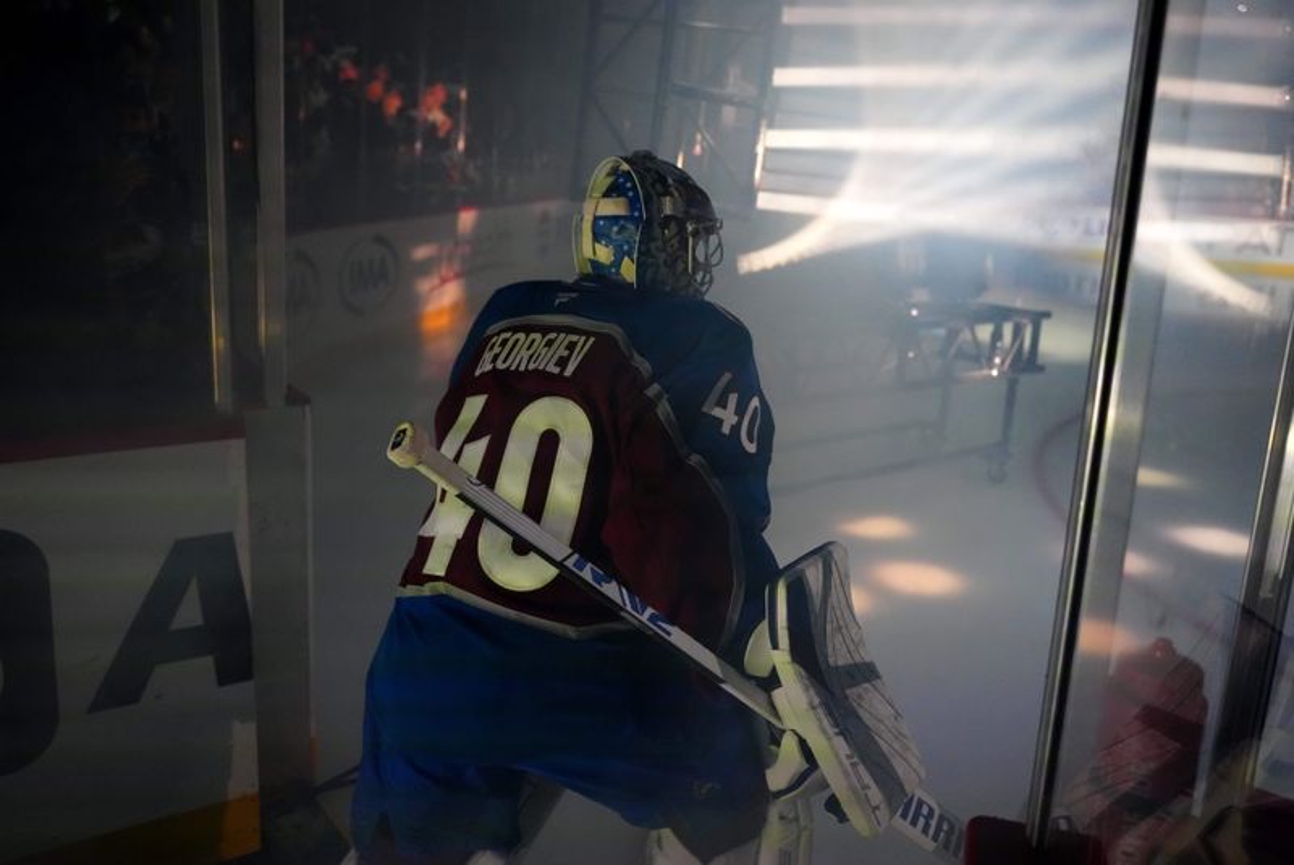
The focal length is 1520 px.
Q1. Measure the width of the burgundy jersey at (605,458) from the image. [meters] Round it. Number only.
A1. 0.7

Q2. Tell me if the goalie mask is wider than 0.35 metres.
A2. Nope.

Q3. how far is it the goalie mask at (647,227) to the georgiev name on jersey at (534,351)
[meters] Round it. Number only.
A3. 0.3

